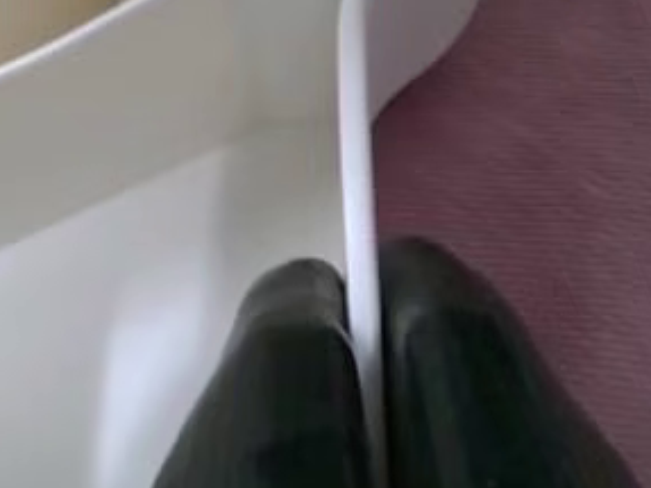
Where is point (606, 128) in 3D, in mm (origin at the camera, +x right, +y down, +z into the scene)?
(43, -18, 145)

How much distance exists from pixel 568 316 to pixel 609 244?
0.51 inches

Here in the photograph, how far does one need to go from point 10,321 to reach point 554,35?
0.326 ft

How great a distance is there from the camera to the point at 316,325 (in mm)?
74

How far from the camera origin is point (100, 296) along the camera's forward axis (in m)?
0.146

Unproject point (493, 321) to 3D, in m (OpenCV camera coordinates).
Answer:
(0.013, 0.006, 0.074)

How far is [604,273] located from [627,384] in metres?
0.016

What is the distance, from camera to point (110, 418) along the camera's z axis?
0.138m

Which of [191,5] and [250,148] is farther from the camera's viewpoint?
[250,148]

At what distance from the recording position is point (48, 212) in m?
0.149

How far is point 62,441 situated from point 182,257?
0.108 feet

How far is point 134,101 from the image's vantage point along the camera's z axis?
0.438 ft

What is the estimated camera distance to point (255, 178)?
14.7 cm

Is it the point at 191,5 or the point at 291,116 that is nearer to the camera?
the point at 191,5

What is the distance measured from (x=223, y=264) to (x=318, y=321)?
0.231 ft

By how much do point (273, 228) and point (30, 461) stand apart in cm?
5.0

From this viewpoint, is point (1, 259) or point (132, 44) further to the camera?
point (1, 259)

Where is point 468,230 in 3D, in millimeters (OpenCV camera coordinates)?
(21, -2, 140)

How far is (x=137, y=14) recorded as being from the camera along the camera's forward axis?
0.384ft

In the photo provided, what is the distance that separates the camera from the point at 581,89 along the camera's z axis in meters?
0.148

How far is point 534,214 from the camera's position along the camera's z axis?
14.0cm
